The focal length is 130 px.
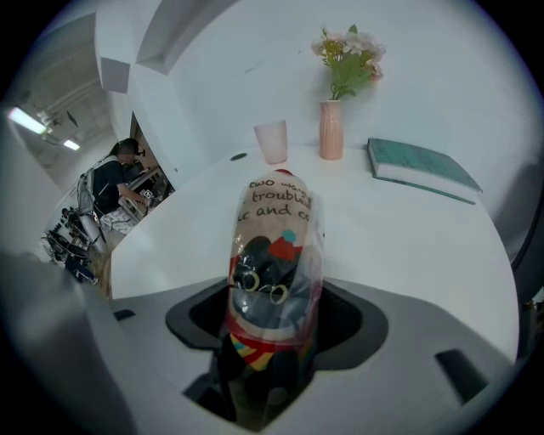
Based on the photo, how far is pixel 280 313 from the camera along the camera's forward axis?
65mm

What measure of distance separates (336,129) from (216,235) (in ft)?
1.009

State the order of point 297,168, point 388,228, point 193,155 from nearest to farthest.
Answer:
1. point 388,228
2. point 297,168
3. point 193,155

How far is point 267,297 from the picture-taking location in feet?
0.225

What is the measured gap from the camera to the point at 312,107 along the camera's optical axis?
0.294m

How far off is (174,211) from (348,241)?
34.5 cm

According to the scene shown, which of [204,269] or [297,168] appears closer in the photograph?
[204,269]

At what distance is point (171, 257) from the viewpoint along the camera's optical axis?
0.163 meters

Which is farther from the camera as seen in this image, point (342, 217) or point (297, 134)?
point (297, 134)

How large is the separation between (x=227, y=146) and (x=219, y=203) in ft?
1.598

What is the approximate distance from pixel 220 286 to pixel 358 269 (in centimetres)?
12.3

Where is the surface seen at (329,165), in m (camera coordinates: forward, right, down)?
(0.257, 0.125, -0.110)

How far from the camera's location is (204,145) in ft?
2.181

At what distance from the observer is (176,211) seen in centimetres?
26.1

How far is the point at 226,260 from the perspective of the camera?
0.475ft

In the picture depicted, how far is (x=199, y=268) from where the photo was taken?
143mm

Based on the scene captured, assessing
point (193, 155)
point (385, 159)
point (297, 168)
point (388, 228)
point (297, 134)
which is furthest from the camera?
point (193, 155)

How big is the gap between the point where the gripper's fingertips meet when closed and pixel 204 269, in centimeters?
8.5

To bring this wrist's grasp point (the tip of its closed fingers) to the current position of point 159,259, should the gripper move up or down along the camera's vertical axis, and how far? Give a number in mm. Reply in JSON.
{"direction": "down", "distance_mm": 20}

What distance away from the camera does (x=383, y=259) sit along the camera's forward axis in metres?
0.103

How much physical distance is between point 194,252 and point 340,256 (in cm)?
18.7

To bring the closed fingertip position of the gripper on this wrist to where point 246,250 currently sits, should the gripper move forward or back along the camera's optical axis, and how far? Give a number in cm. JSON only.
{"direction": "back", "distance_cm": 2.8}

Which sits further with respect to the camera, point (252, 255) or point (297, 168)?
point (297, 168)

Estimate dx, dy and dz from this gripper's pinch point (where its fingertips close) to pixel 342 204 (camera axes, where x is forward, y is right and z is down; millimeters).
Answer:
(64, 109, -69)

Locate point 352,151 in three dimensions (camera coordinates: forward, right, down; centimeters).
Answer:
(28.7, 21.3, -17.0)

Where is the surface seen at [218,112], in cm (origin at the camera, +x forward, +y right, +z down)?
(45.3, -23.7, -45.7)

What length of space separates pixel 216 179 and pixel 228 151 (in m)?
0.362
